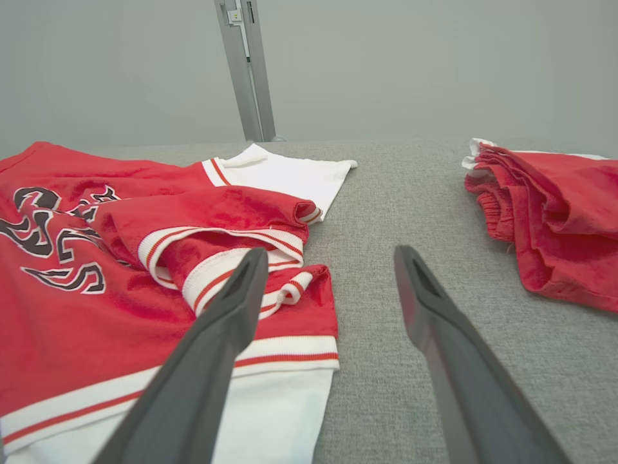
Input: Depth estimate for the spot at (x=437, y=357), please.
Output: 7.2 cm, roughly.
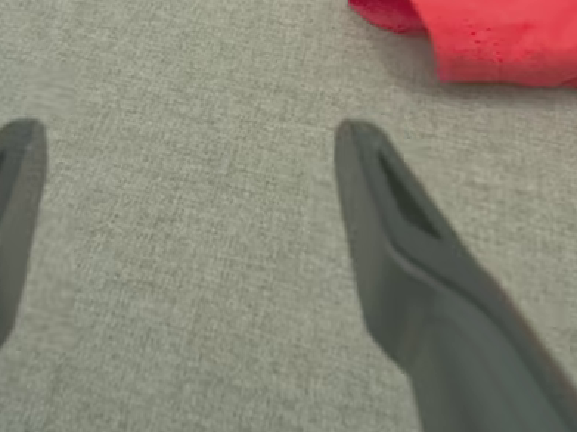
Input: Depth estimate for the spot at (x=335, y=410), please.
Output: 17.1 cm, roughly.
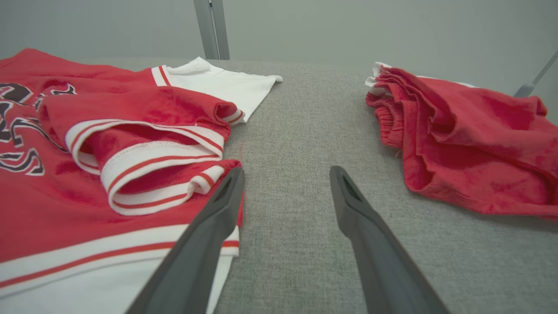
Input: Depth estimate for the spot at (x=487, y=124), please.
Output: 13.1 cm, roughly.
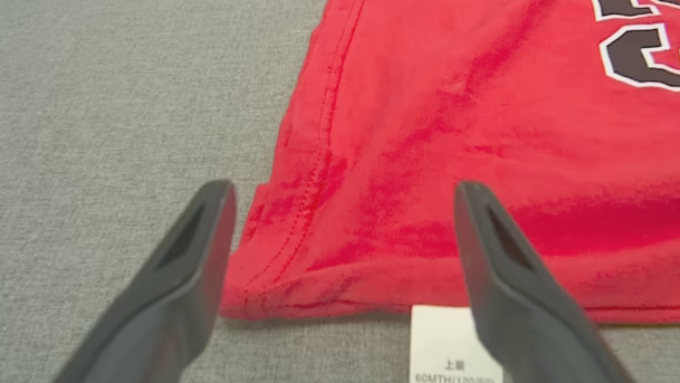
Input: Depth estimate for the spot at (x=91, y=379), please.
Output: 6.6 cm, roughly.
